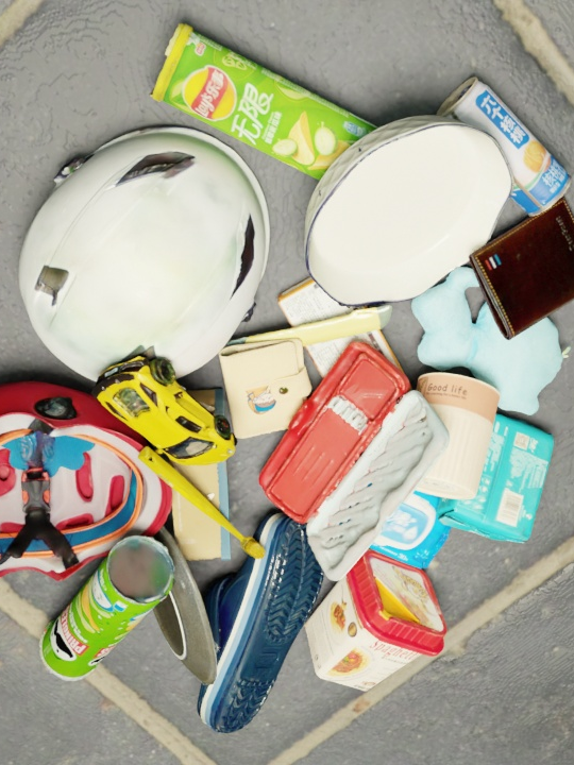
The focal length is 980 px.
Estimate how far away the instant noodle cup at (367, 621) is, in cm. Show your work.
Opposite edges: (310, 651), (433, 588)
Physical span across the line of sight: about 15.1 cm
Span in pixels = sqrt((433 - 310)^2 + (651 - 588)^2) = 138 px
Depth = focal length * physical span / span in pixels = 980 * 15.1 / 138 = 107.2 cm
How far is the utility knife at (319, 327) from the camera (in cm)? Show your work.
Opposite edges: (228, 347), (390, 308)
Physical span across the line of sight: about 16.5 cm
Span in pixels = sqrt((390 - 228)^2 + (347 - 308)^2) = 167 px
Depth = focal length * physical span / span in pixels = 980 * 16.5 / 167 = 96.8 cm
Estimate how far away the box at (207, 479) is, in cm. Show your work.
Opposite edges: (196, 389), (203, 560)
Physical span across the line of sight: about 17.7 cm
Span in pixels = sqrt((203 - 196)^2 + (560 - 389)^2) = 171 px
Depth = focal length * physical span / span in pixels = 980 * 17.7 / 171 = 101.4 cm
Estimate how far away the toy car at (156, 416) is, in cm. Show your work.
Opposite edges: (115, 364), (216, 462)
Physical span across the line of sight: about 12.9 cm
Span in pixels = sqrt((216 - 115)^2 + (462 - 364)^2) = 141 px
Depth = focal length * physical span / span in pixels = 980 * 12.9 / 141 = 89.7 cm
